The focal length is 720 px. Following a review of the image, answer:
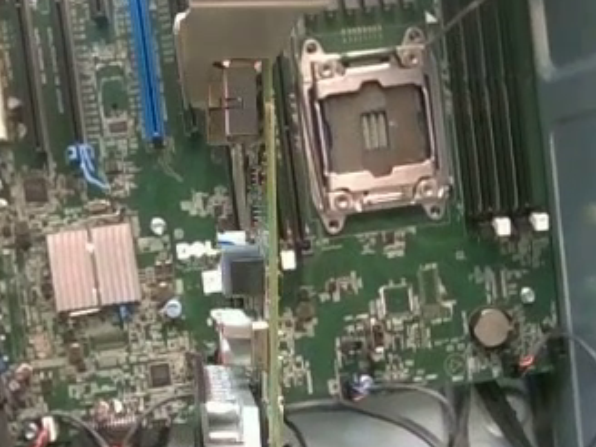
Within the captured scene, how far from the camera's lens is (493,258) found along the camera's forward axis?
40.6 cm

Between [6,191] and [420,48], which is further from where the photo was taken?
[420,48]

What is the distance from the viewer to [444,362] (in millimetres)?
401

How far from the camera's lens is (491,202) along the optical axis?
40.2 cm

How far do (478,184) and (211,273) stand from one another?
0.151 m

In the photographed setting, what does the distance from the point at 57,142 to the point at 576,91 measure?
264 millimetres

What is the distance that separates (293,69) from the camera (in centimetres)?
38.6

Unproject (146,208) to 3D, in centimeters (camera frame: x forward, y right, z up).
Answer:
(37.4, -8.0, 0.8)

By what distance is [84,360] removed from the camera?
14.47 inches

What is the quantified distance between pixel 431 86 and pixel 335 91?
5.2 cm

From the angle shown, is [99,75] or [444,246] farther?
[444,246]

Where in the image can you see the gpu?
[249, 426]

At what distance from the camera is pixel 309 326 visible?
0.389 metres

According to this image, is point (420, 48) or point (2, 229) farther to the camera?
point (420, 48)

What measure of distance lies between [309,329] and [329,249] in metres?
0.044

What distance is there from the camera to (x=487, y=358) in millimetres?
406

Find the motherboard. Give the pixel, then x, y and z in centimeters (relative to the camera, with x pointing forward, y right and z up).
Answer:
[404, 297], at (39.8, 5.7, -4.0)

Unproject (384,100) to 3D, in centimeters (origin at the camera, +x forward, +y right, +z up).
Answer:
(39.4, 4.4, 6.4)

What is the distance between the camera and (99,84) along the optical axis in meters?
0.370

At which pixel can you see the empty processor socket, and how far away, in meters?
(371,133), 0.392 meters
